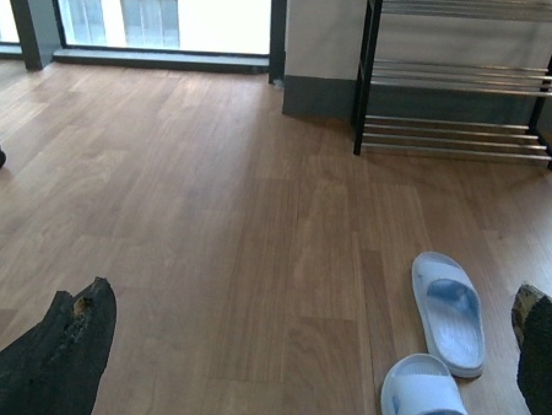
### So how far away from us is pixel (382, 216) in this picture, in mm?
995 millimetres.

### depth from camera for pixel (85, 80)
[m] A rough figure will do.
1.61 metres.

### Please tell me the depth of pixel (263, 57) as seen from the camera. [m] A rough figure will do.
1.77 metres.

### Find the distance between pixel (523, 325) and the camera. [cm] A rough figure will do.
10 centimetres.

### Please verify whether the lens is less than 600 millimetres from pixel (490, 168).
No.

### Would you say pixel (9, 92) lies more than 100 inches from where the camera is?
No.

